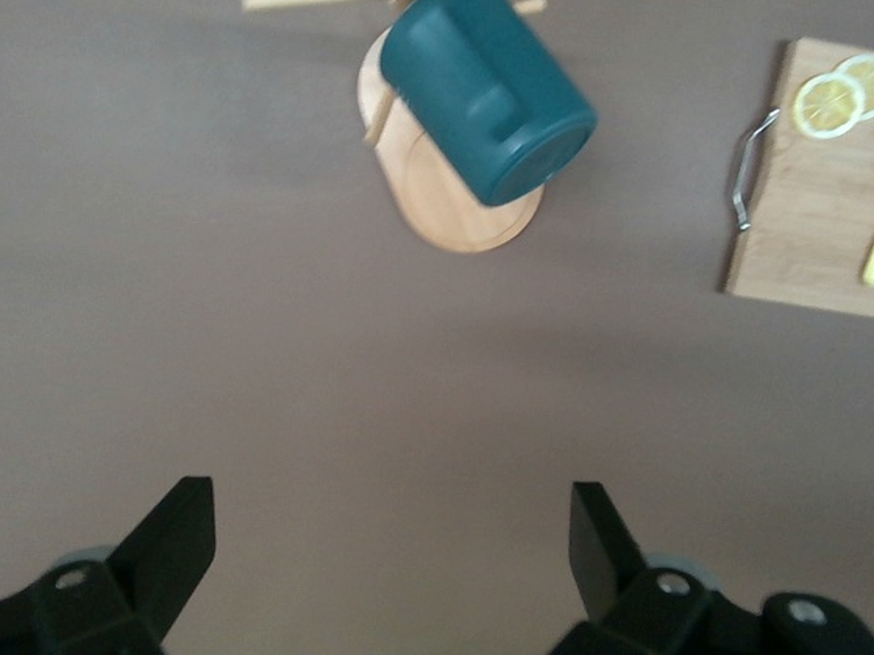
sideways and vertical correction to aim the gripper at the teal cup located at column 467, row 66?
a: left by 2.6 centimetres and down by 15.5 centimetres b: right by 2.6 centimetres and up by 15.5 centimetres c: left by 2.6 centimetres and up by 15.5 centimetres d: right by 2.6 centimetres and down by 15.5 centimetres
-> b
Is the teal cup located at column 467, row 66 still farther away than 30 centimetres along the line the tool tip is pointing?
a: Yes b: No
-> b
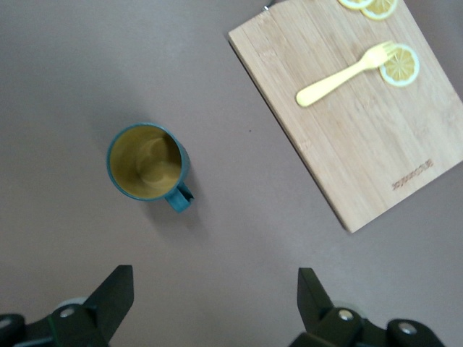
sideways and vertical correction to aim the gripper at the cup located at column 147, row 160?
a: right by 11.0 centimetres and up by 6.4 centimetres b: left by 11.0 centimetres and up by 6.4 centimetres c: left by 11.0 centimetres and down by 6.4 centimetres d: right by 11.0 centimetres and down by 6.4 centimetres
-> b
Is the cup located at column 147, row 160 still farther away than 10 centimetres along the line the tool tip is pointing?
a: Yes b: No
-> a
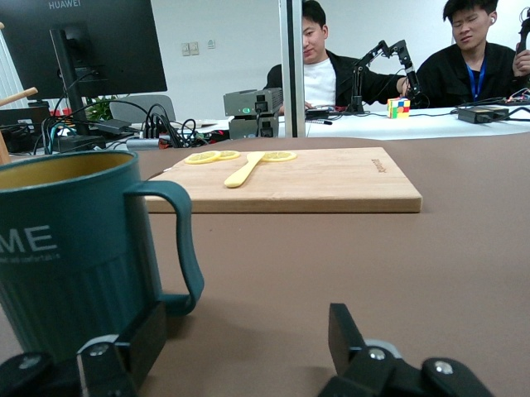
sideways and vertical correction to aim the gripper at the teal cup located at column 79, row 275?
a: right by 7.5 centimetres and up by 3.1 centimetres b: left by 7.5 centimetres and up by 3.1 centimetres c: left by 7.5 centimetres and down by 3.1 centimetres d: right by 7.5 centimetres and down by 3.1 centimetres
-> b
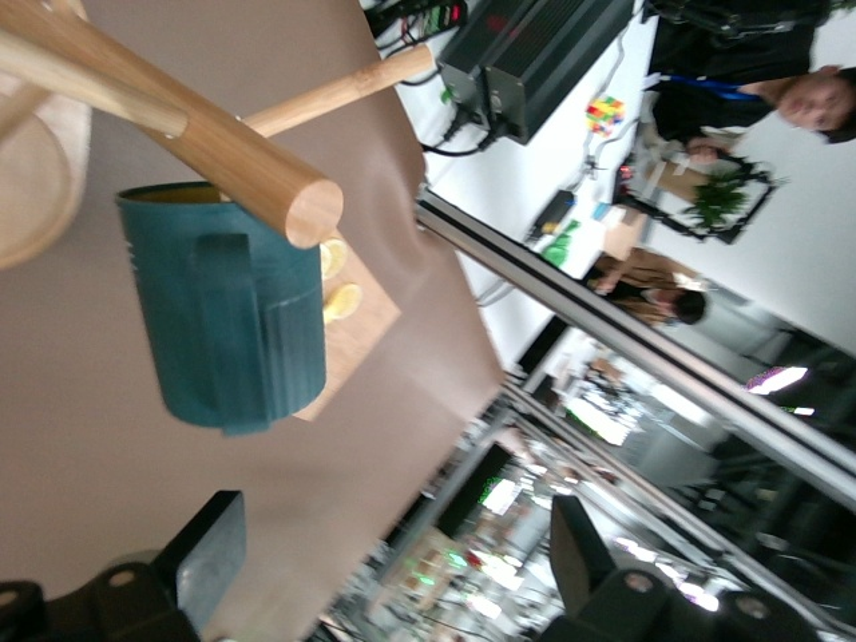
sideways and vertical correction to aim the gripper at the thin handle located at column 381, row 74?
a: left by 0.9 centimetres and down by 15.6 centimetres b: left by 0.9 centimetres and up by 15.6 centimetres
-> b
